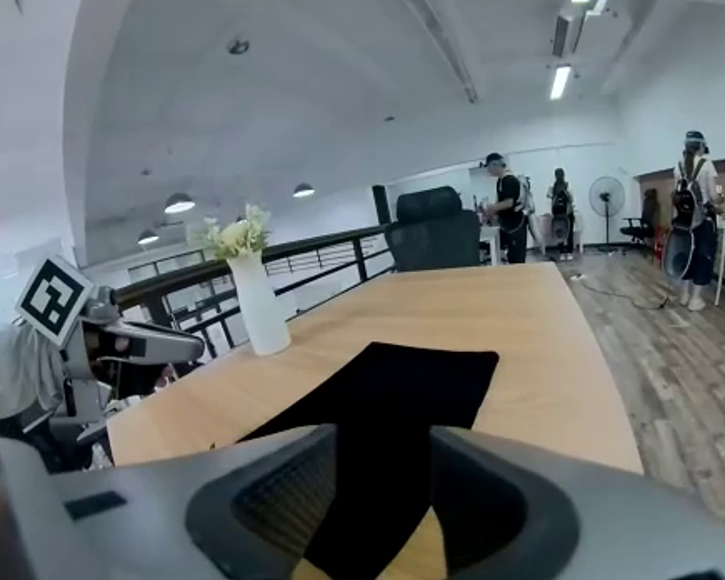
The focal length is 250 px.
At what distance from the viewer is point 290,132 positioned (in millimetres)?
4527

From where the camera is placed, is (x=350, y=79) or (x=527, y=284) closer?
(x=527, y=284)

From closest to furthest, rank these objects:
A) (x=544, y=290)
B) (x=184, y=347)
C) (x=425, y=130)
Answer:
(x=184, y=347) → (x=544, y=290) → (x=425, y=130)

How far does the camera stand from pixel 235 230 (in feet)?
1.617

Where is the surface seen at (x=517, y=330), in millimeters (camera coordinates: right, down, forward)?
(286, 74, 411)

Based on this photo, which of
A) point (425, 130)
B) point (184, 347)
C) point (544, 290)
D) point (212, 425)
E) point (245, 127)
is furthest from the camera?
point (425, 130)

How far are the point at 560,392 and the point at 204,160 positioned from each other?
6.085 metres

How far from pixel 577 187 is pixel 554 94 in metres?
1.868

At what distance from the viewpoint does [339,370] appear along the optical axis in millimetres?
421

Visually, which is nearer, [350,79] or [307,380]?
[307,380]

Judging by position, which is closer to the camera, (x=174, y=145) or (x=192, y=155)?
(x=174, y=145)

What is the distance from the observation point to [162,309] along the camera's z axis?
81.4 centimetres

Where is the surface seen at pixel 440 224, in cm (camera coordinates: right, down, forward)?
(40.2, -34.4, 124.4)

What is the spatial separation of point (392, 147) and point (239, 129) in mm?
3197

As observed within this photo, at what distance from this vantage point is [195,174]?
4705 mm

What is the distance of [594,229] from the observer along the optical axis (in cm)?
370.6

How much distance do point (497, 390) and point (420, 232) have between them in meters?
1.094

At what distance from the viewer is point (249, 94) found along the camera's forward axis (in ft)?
10.044

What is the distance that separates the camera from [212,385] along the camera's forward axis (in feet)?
1.513

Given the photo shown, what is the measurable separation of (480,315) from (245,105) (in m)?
4.569

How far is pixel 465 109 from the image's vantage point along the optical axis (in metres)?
4.319

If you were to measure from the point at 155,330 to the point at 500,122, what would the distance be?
593.4 cm

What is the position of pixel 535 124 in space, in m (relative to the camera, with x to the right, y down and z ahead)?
(3.287, -3.282, 3.753)
